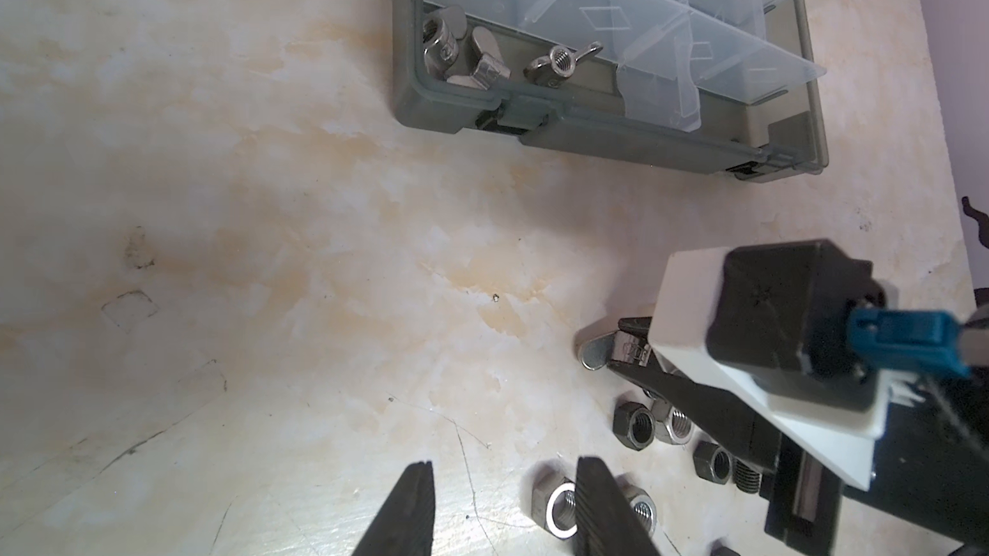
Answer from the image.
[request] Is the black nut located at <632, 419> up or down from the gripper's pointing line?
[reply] down
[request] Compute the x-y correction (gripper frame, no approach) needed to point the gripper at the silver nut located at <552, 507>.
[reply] 2.6cm to the right, 10.7cm down
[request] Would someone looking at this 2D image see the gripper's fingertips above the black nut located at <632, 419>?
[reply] no
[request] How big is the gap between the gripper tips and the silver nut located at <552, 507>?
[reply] around 12.9cm
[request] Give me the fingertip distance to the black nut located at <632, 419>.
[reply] around 16.2cm
